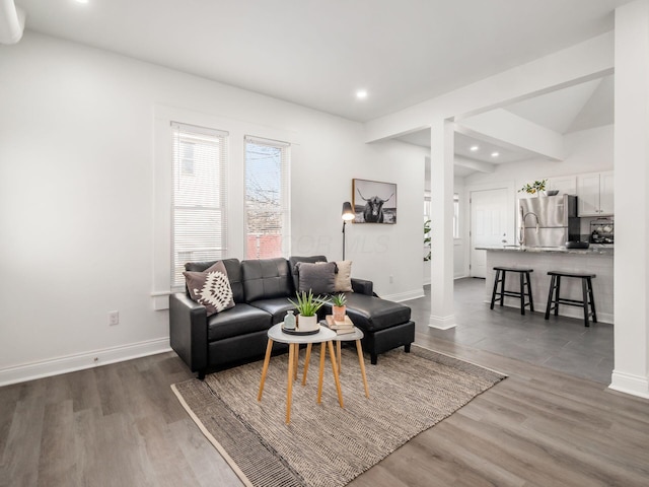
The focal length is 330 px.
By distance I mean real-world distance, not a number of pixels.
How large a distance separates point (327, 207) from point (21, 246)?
10.9ft

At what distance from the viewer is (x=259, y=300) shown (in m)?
3.58

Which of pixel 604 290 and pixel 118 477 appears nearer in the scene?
pixel 118 477

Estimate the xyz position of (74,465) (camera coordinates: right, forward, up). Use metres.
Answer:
(-1.32, 1.76, -1.17)

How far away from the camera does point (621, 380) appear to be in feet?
8.34

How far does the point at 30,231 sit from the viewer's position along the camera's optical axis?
2777mm

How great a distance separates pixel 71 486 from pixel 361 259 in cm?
417

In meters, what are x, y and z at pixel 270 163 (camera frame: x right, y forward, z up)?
(-0.69, 4.23, 1.01)

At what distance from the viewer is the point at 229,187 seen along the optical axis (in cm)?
381

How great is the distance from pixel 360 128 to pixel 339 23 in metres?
2.54

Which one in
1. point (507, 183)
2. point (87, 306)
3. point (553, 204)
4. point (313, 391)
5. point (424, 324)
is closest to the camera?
point (313, 391)

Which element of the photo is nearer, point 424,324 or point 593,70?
point 593,70

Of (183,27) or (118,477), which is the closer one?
(118,477)

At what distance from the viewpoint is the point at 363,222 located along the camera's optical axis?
527 centimetres

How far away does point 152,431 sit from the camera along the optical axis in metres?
2.04

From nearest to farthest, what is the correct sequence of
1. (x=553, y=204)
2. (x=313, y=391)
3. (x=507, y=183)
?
1. (x=313, y=391)
2. (x=553, y=204)
3. (x=507, y=183)

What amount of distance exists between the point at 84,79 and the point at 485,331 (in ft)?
16.2

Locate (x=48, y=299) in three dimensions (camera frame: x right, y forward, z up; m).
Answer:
(-2.38, 2.87, -0.48)

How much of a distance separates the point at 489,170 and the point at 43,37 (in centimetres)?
824

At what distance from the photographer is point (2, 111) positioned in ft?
8.74

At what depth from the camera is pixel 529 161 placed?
7.44 metres

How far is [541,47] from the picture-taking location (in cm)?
307

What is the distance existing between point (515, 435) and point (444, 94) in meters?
3.65
